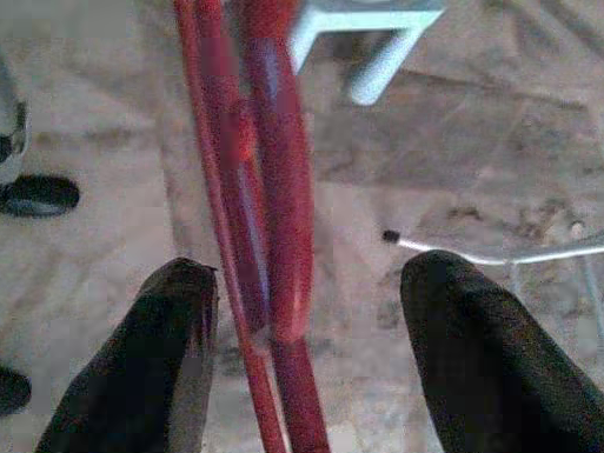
- Depth-wise, which is further back, the spot at (332, 244) or the spot at (21, 239)?
- The spot at (332, 244)
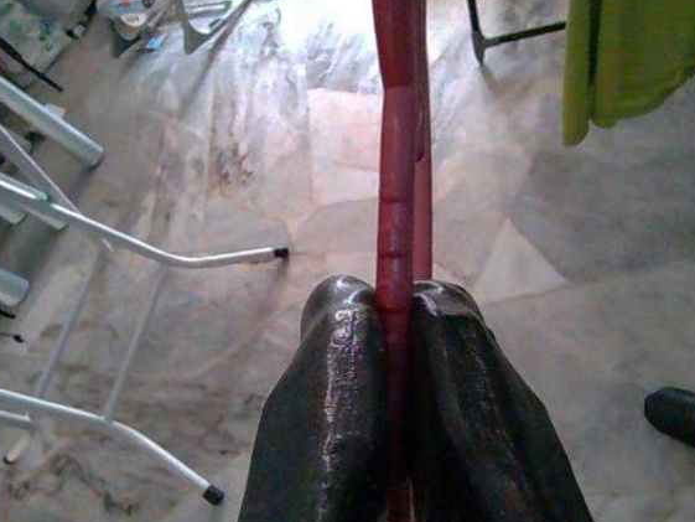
- Depth-wise, which is further back, the spot at (475, 112) or the spot at (201, 124)?
- The spot at (201, 124)
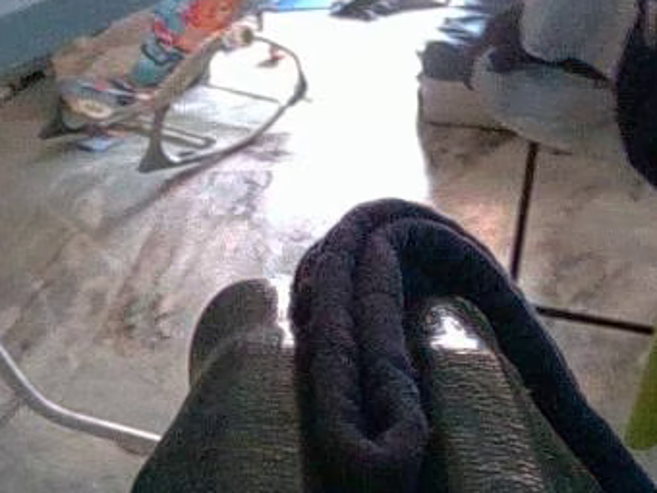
- Depth-wise, which is further back, the spot at (99, 347) or the spot at (221, 238)?
- The spot at (221, 238)
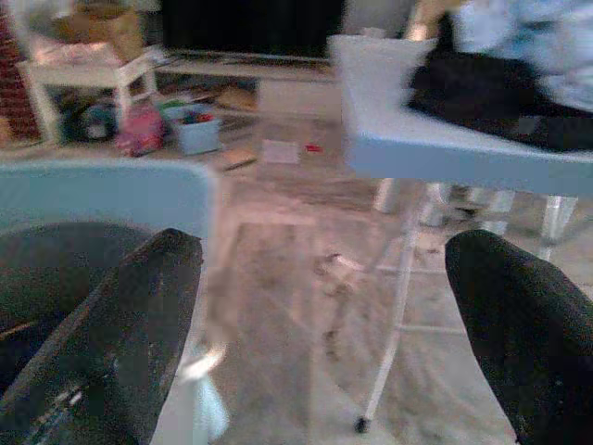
- Depth-wise, which is further back, the spot at (437, 431) or the spot at (403, 97)?
- The spot at (437, 431)
